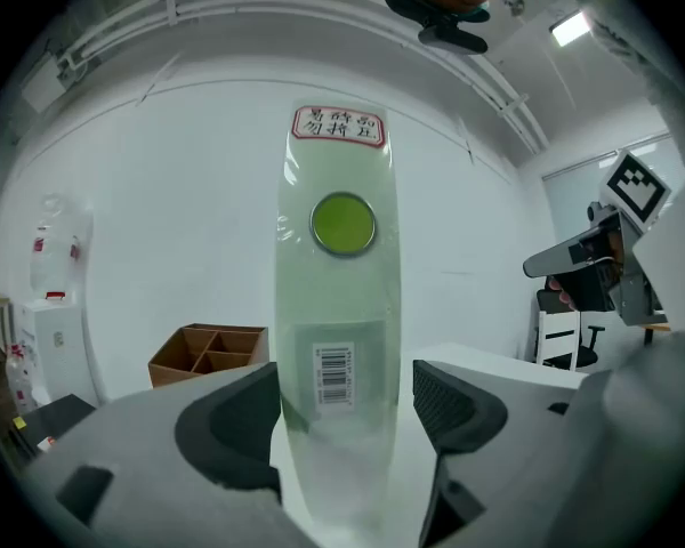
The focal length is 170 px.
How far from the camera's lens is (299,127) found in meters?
0.071

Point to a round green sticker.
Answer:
[341, 224]

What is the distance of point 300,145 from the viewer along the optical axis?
0.071 metres

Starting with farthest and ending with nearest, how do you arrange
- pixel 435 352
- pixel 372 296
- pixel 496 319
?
pixel 496 319
pixel 435 352
pixel 372 296

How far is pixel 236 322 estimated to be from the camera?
55.6 centimetres

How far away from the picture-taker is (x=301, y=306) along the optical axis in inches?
2.78

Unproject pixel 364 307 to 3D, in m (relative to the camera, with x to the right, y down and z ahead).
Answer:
(0.010, 0.015, 0.076)

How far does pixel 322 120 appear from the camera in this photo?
72 millimetres

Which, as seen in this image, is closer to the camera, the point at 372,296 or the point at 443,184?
the point at 372,296

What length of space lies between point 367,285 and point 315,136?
0.263ft

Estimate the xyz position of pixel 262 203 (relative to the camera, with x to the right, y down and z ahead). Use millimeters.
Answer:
(-316, -276, 621)

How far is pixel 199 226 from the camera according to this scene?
543 mm

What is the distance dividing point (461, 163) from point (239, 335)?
169.6 centimetres

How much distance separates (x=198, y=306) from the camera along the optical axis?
52.0cm

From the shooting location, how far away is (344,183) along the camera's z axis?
0.073 meters

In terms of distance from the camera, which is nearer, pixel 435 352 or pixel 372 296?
pixel 372 296

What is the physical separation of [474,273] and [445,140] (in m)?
1.056

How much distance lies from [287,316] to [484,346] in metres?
1.448
